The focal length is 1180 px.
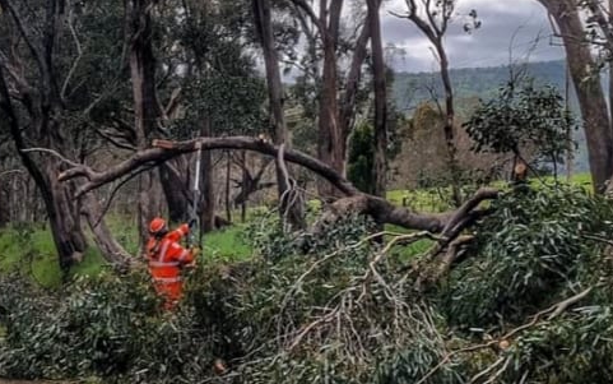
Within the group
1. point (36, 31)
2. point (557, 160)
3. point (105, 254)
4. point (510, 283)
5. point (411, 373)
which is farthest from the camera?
point (36, 31)

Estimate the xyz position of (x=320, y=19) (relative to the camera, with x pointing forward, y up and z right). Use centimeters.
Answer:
(2654, 386, 32)

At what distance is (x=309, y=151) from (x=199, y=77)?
11.0 metres

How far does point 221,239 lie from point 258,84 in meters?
3.86

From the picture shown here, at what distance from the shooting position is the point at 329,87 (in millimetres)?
23041

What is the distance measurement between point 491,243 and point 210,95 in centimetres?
1697

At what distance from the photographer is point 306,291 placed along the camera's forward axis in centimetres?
977

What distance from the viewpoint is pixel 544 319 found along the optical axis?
320 inches

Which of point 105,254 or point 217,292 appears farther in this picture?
point 105,254

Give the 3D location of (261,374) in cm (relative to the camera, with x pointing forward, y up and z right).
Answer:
(894, -135, -34)

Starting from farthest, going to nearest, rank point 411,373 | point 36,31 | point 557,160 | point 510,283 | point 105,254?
1. point 36,31
2. point 105,254
3. point 557,160
4. point 510,283
5. point 411,373

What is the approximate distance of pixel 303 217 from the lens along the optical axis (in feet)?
43.6

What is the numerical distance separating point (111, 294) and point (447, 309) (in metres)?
4.11

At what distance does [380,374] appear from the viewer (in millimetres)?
7939

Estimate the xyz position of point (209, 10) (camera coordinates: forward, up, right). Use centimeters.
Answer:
(3105, 479, -255)

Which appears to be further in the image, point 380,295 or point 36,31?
point 36,31

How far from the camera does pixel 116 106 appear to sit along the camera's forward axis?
29.9 m

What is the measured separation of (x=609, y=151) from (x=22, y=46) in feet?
56.4

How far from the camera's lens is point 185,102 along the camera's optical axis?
93.6 ft

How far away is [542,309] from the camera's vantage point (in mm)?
9049

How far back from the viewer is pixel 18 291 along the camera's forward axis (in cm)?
1927

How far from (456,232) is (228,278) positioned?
6.97 ft

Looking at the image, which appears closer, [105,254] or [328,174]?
[328,174]
